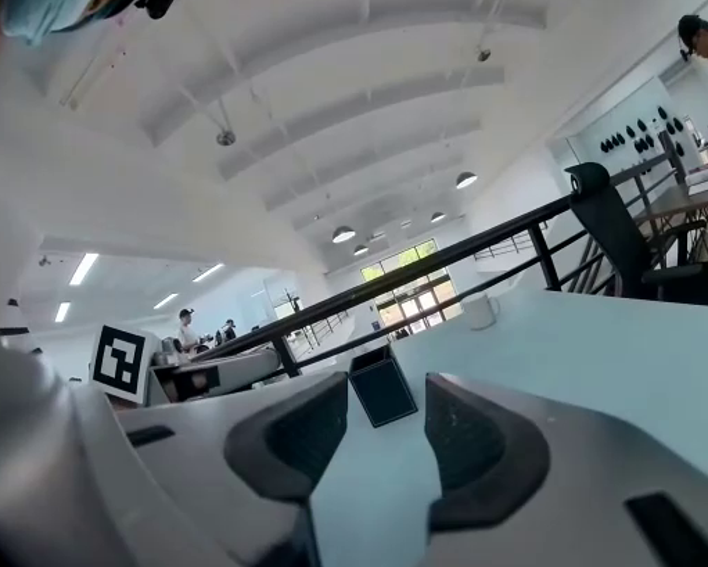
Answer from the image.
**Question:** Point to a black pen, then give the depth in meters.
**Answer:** not in the image

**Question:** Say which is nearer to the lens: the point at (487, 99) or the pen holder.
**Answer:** the pen holder

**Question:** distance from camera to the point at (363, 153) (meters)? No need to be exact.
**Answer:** around 4.1 m

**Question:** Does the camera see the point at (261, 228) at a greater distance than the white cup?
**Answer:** yes

